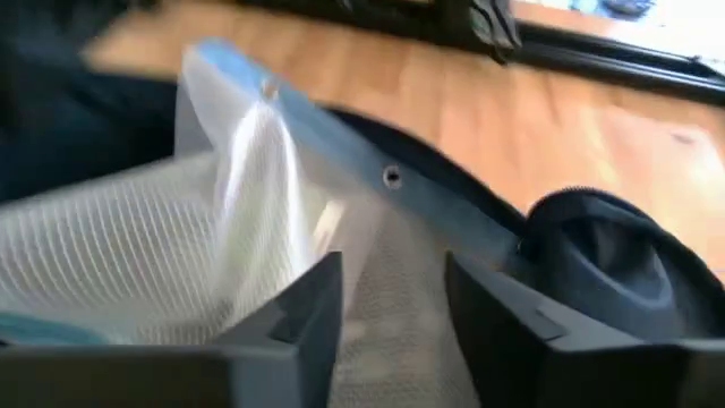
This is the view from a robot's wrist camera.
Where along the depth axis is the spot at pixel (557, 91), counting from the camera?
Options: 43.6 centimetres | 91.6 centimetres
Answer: 43.6 centimetres
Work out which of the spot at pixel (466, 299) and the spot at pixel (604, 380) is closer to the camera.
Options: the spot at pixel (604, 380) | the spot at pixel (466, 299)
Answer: the spot at pixel (604, 380)
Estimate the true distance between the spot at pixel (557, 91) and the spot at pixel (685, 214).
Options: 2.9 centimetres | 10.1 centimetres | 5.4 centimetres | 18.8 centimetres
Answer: 18.8 centimetres
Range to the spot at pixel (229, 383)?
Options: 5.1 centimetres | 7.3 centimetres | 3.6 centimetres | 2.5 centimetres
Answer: 3.6 centimetres
